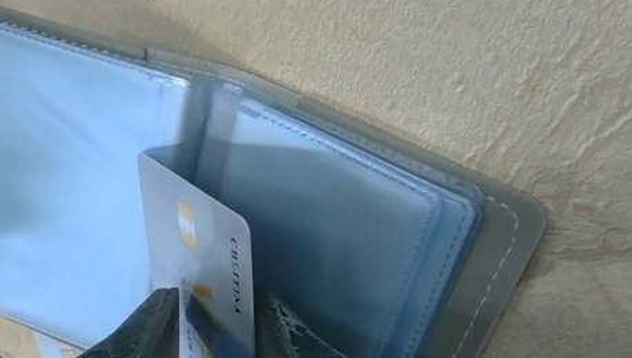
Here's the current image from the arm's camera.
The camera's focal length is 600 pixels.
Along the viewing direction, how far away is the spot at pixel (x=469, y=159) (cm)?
About 13 centimeters
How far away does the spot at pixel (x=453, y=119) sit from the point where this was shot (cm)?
About 13 centimeters
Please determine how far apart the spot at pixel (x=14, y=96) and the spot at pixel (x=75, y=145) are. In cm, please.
About 2 centimeters
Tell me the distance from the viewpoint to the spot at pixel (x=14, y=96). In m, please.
About 0.15 meters
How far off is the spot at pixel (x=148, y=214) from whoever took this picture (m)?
About 0.15 meters
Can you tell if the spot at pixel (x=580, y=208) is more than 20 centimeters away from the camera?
No
